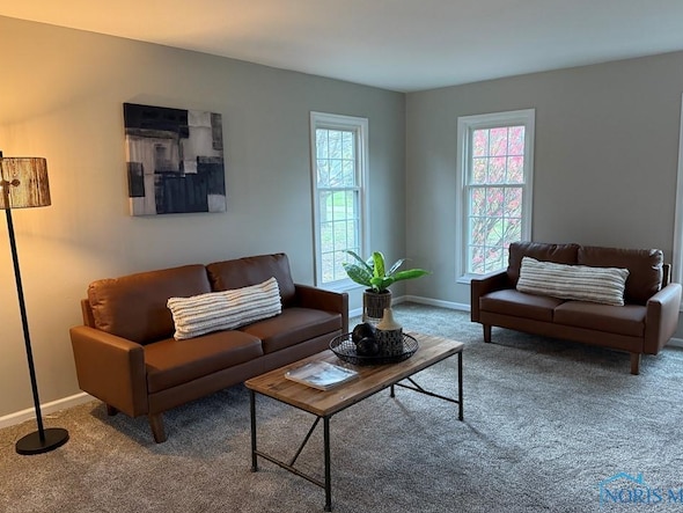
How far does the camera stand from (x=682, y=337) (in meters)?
4.26

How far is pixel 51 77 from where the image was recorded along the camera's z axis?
322cm

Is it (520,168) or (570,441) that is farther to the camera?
(520,168)

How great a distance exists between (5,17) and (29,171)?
39.2 inches

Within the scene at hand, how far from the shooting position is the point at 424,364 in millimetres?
2743

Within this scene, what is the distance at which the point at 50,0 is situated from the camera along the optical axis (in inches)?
109

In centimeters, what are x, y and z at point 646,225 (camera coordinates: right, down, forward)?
(261, -27, 434)

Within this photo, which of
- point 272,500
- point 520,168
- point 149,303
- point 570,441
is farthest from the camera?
point 520,168

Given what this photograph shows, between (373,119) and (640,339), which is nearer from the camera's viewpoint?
(640,339)

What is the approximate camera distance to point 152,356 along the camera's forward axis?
3.01 metres

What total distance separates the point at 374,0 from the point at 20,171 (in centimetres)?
213

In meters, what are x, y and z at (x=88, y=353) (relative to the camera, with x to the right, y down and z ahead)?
(-1.49, 0.57, 3.07)

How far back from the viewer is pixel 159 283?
11.3ft

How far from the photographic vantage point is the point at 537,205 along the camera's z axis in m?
4.96

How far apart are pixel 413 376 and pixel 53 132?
2898 mm

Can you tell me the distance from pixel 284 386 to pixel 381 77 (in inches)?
136

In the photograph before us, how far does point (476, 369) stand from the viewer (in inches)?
152

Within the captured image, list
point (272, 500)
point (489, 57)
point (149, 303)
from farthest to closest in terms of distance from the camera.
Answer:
point (489, 57), point (149, 303), point (272, 500)

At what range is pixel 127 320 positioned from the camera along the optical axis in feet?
10.6

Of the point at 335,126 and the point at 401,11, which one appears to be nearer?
the point at 401,11

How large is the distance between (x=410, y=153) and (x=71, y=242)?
147 inches

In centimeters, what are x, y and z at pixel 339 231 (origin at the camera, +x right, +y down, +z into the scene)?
(-2, -26, 531)

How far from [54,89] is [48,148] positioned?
1.23 feet
